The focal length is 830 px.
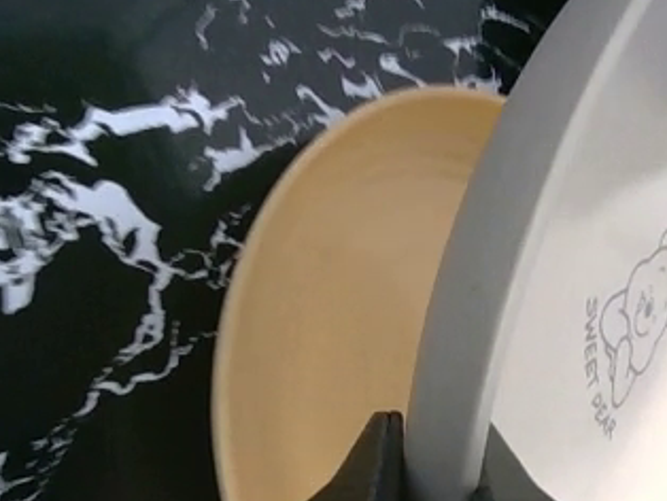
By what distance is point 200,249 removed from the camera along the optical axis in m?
0.23

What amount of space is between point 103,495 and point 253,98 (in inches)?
4.63

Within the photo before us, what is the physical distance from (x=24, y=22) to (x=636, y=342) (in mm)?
168

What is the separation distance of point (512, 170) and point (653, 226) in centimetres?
9.8

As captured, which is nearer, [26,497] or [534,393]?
[534,393]

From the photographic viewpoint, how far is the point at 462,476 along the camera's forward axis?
107mm

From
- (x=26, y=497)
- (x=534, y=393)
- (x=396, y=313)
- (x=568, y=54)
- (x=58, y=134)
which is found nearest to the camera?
(x=568, y=54)

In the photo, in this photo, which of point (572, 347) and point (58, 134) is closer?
point (572, 347)

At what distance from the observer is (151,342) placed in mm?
219

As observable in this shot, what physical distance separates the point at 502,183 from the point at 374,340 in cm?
14.9

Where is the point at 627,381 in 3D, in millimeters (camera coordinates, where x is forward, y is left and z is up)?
(199, -73, -32)

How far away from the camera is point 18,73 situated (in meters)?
0.21

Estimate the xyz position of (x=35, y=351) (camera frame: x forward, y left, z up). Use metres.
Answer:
(0.202, 0.069, -0.024)

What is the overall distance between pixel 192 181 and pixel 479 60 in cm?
13.1

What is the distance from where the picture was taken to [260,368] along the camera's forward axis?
22.4 cm

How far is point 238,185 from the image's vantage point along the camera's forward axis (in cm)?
24.2

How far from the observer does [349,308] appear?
9.84 inches

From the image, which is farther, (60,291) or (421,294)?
(421,294)

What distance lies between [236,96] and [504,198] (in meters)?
0.15

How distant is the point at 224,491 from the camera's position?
0.628 feet

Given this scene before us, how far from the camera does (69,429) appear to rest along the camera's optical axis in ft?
0.67

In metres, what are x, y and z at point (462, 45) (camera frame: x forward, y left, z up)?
(0.308, -0.047, 0.075)

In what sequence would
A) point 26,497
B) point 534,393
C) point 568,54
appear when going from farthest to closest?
point 26,497
point 534,393
point 568,54
